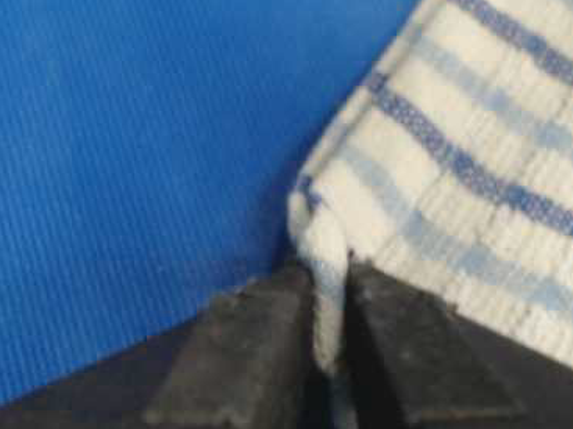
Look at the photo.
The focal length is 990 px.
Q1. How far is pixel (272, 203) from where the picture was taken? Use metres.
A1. Its depth is about 0.17 metres.

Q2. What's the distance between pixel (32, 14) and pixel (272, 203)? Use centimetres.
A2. The distance is about 6 centimetres.

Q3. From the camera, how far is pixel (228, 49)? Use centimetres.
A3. Somewhere near 18 centimetres.

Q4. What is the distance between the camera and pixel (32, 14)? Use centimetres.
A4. Maybe 18 centimetres.

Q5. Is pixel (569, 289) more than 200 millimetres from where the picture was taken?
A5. no

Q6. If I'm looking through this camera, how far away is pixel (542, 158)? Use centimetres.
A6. I'd say 18 centimetres.

